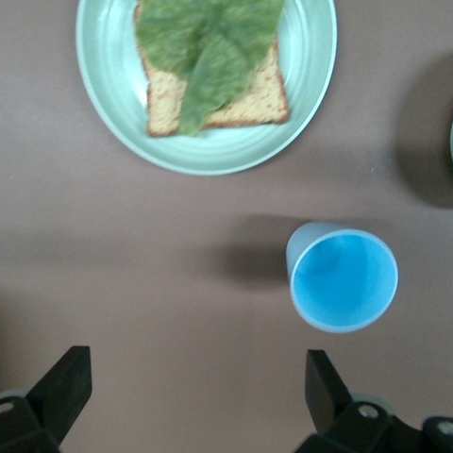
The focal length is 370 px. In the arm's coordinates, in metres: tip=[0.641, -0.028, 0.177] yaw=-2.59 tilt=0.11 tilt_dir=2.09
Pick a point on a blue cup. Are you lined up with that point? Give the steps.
Blue cup: at (342, 268)
Where the gripper would land: (211, 258)
Offset right in the picture ≈ 0.118 m
Offset up in the picture ≈ -0.007 m
Picture right, in the arm's axes = (cos(yaw), sin(yaw)) = (cos(-2.59), sin(-2.59)) = (-0.852, -0.524)
Picture up, in the arm's axes = (-sin(yaw), cos(yaw)) = (0.524, -0.852)
Move = offset right · picture right + offset up · picture up = 0.118 · (-0.852, -0.524) + (-0.007) · (0.524, -0.852) = (-0.104, -0.056) m
Target = tip + move = (0.641, -0.028) + (-0.104, -0.056) = (0.537, -0.084) m
Length of the move = √((-0.104)² + (-0.056)²) = 0.118 m
Lined up (within 0.02 m)? 0.118 ≥ 0.02, so no
